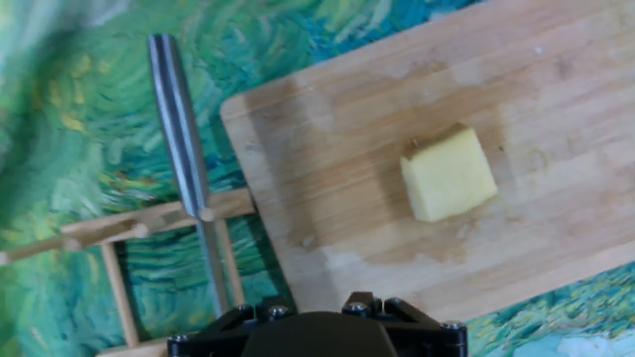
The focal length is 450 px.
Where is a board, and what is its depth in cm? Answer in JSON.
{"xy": [517, 68], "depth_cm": 35.6}
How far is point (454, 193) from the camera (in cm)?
34.0
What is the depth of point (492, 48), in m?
0.35
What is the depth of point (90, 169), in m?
0.38
